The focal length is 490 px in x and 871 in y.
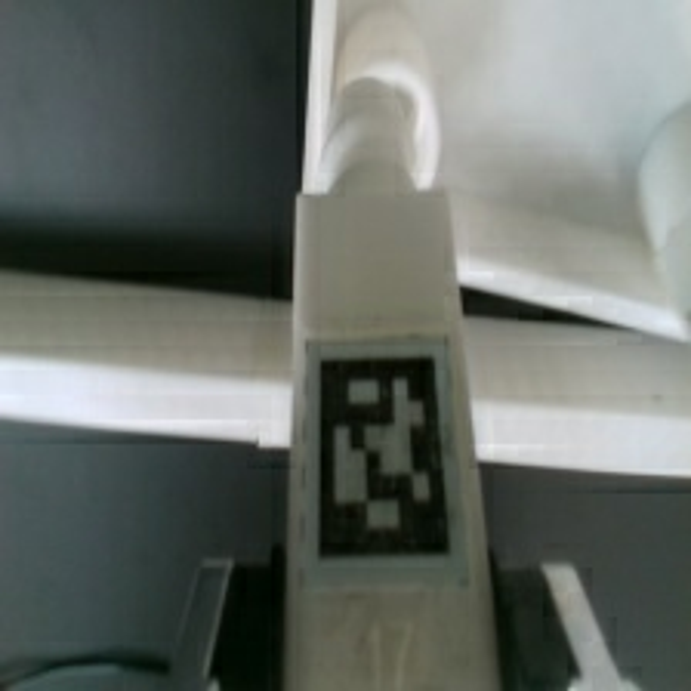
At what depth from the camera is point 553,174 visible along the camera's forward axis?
187mm

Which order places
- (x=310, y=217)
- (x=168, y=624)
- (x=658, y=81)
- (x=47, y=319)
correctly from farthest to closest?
(x=168, y=624) > (x=47, y=319) > (x=658, y=81) > (x=310, y=217)

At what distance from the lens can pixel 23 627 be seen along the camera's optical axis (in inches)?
12.66

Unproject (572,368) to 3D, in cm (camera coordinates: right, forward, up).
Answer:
(9.3, 20.5, -0.7)

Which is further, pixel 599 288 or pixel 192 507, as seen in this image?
pixel 192 507

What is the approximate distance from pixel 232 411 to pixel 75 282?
0.076 m

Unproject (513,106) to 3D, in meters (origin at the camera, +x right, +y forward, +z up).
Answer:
(0.059, 0.177, 0.048)

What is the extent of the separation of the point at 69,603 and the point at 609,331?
1.051 ft

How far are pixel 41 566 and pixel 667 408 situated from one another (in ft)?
1.097

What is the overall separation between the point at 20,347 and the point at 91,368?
0.028 meters

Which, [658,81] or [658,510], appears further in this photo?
[658,510]

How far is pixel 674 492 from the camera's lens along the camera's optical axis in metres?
0.259

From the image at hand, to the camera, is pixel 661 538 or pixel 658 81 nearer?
pixel 658 81

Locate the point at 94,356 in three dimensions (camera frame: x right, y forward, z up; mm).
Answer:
(-99, 189, -4)

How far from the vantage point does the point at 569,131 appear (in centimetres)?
18.0

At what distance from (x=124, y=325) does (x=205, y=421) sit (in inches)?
1.53

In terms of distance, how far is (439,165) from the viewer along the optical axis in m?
0.186

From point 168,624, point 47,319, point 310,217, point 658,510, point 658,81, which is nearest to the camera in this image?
point 310,217

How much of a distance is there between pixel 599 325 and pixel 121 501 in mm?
247

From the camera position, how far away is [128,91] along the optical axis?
0.178 m

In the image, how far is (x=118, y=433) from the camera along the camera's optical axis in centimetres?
24.9

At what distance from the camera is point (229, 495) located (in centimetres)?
26.7

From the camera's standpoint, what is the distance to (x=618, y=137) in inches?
7.11
